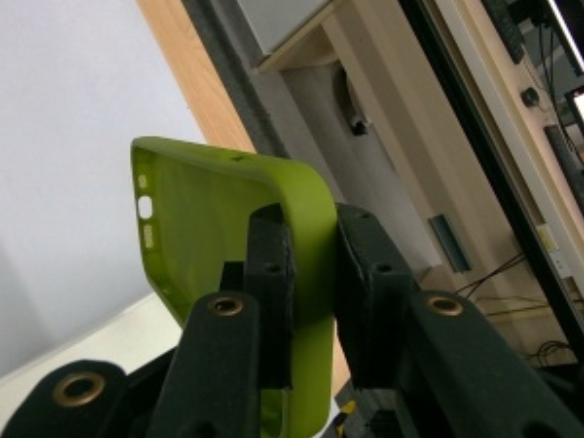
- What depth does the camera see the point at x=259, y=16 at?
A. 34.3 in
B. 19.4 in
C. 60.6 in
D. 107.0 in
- C
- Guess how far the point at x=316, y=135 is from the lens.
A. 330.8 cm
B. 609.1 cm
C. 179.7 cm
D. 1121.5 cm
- C
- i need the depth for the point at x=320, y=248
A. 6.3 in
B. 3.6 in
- B
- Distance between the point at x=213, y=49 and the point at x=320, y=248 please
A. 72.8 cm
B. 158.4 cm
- B
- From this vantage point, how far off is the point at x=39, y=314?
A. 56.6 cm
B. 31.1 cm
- B
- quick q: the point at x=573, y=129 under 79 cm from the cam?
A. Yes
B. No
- B
